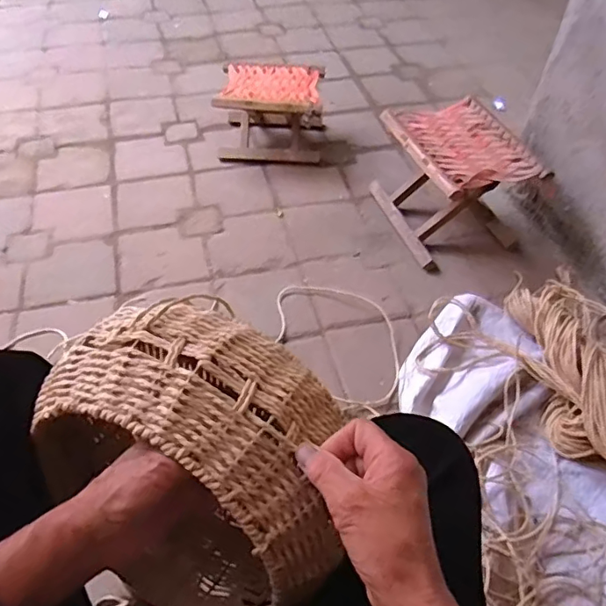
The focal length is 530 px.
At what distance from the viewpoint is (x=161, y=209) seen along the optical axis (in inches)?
54.53

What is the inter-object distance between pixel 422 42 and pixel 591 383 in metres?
1.669

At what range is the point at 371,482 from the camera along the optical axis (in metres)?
0.329

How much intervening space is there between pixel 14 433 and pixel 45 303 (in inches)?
28.84

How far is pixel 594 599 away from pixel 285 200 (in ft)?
3.500

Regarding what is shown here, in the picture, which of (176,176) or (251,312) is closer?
(251,312)

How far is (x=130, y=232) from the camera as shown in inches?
52.21

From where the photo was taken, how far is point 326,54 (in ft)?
6.560

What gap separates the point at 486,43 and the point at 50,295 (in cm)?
186.3

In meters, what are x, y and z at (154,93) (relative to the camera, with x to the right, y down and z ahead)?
(-0.501, -0.705, 1.796)

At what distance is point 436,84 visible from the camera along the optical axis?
1.889m

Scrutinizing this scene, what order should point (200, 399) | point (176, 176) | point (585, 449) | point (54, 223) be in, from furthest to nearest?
point (176, 176)
point (54, 223)
point (585, 449)
point (200, 399)

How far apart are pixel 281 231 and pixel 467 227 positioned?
1.573 feet

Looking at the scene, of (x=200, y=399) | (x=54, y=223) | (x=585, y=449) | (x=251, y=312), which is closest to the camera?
(x=200, y=399)

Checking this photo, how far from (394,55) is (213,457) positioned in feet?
6.607

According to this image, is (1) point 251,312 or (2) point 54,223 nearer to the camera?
(1) point 251,312

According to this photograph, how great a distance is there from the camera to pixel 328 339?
111.6 cm

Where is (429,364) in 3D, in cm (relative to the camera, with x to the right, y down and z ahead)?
(25.2, 12.3, 105.8)

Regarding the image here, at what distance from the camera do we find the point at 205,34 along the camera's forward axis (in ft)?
6.802

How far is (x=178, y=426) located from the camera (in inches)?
14.23

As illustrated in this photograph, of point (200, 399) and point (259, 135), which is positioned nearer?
point (200, 399)

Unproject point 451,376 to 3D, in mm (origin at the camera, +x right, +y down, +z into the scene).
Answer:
(298, 147, 1069)

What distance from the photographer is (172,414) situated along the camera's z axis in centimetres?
36.4
